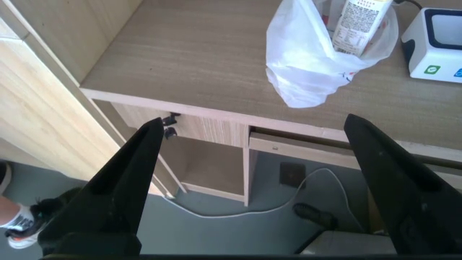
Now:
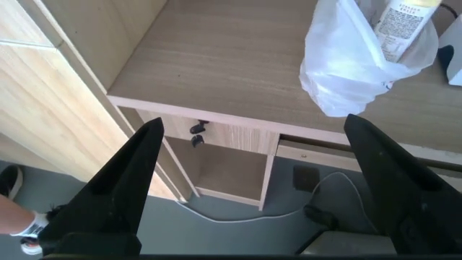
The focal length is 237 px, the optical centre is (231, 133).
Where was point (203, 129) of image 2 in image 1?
[175, 121]
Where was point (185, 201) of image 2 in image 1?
[172, 196]
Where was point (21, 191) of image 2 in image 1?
[10, 186]
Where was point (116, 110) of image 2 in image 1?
[91, 103]
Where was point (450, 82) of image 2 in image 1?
[411, 75]
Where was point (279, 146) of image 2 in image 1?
[251, 138]
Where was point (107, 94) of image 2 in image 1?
[80, 87]
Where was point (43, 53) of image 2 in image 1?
[10, 45]
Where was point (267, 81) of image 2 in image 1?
[236, 75]
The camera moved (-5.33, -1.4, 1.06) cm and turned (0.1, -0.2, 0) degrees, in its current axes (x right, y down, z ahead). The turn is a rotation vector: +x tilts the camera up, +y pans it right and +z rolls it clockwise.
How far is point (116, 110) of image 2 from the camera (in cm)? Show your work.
Same point in image 1: (91, 103)
Lens distortion: small
Corrected for the turn = (91, 103) rotated by (-0.1, 0.2, 0) degrees = (92, 103)
Shift in x = 92 - 116 = -24 px
Pixels from centre = 92 - 231 = -139 px
Depth = (focal length × move right - pixels from centre × move ahead) / shift = (237 × (-5.33) - (-139) × 1.06) / (-24) = (-1263.21 - (-147.34)) / (-24) = -1115.87 / (-24) = 46.5 cm
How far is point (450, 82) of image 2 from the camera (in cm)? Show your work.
Same point in image 1: (411, 75)
Lens distortion: small
Corrected for the turn = (411, 75) rotated by (-0.1, 0.2, 0) degrees = (412, 75)
Shift in x = 412 - 450 = -38 px
Pixels from centre = 412 - 231 = 181 px
Depth = (focal length × move right - pixels from centre × move ahead) / shift = (237 × (-5.33) - 181 × 1.06) / (-38) = (-1263.21 - 191.86) / (-38) = -1455.07 / (-38) = 38.3 cm
